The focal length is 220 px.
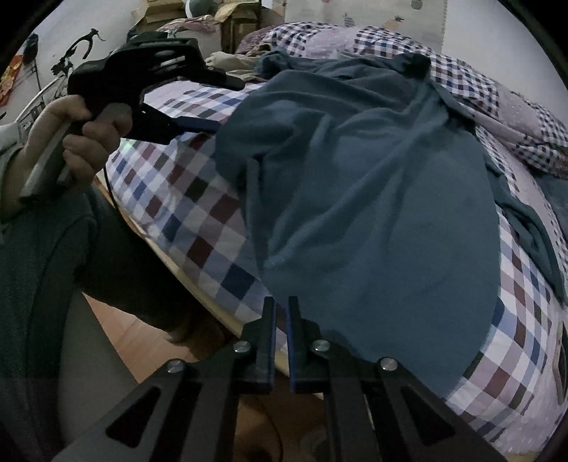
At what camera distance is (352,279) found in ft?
0.462

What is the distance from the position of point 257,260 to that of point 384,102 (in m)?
0.314

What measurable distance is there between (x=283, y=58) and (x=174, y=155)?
288 millimetres

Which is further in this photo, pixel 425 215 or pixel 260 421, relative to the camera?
pixel 260 421

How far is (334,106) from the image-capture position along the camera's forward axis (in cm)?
20.6

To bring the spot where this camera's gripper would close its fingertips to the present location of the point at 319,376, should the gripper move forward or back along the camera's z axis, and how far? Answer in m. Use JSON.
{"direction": "back", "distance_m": 0.063}

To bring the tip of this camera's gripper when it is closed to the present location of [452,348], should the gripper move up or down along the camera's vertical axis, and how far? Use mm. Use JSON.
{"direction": "down", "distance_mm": 37}

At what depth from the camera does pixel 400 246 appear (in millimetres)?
143

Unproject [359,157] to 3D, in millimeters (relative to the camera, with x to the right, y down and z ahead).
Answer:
(68, -77, 170)

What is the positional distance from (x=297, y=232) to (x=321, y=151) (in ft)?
0.252

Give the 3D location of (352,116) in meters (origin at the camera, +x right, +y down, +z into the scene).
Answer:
(0.082, -0.147, 0.207)

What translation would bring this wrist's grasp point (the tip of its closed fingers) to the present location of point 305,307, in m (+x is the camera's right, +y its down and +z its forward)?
(0.015, 0.005, 0.013)

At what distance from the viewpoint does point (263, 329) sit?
93 mm

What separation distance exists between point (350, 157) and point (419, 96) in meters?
0.382

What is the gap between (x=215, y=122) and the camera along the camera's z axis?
226 mm

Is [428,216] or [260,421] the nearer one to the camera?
[428,216]

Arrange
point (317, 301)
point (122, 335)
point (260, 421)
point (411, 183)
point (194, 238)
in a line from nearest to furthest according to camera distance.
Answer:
point (317, 301) → point (411, 183) → point (194, 238) → point (260, 421) → point (122, 335)

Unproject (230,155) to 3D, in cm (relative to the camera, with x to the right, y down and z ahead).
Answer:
(-4.3, -7.6, 17.0)

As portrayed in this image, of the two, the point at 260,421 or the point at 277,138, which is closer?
the point at 277,138

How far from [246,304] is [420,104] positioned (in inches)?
18.50

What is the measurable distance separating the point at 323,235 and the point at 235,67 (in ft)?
1.553

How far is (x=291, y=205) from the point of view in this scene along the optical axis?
15.8cm

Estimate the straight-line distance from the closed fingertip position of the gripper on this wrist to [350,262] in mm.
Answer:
55

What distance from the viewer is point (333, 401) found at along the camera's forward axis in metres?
0.051

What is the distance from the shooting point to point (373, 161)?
0.168 m

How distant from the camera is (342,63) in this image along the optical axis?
12.14 inches

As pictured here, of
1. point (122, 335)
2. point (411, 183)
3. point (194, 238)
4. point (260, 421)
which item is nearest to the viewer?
point (411, 183)
